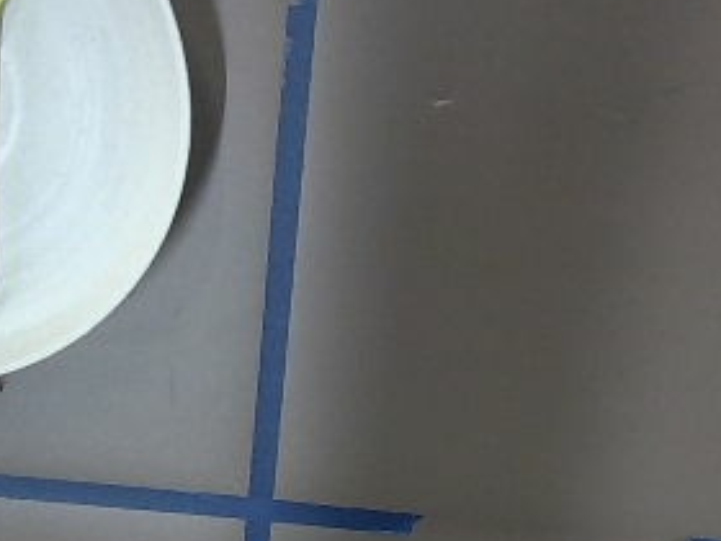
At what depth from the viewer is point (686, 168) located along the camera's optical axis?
425 mm

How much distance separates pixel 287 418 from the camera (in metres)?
0.455

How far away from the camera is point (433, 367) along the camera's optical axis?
44.8cm

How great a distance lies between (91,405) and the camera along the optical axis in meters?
0.456

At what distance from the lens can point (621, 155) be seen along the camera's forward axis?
42.4cm

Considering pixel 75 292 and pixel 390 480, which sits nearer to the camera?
pixel 75 292

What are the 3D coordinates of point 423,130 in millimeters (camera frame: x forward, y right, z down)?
(424, 22, -49)

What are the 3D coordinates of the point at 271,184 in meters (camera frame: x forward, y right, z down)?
(0.431, -0.032, -0.031)

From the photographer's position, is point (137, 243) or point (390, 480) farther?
point (390, 480)

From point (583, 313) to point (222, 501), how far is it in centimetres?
15.6

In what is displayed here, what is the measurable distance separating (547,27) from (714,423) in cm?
16.2

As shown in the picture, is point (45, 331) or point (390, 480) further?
point (390, 480)

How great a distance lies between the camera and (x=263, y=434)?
457mm

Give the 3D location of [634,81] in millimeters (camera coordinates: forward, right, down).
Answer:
(417, 94, -65)

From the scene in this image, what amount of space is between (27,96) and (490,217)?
168 millimetres

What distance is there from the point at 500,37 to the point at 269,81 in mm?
81

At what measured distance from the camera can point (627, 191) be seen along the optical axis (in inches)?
16.84

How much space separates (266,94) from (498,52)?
81 millimetres

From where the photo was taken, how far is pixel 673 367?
446mm

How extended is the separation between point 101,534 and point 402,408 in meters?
0.130

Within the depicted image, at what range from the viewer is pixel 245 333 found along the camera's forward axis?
0.447 meters
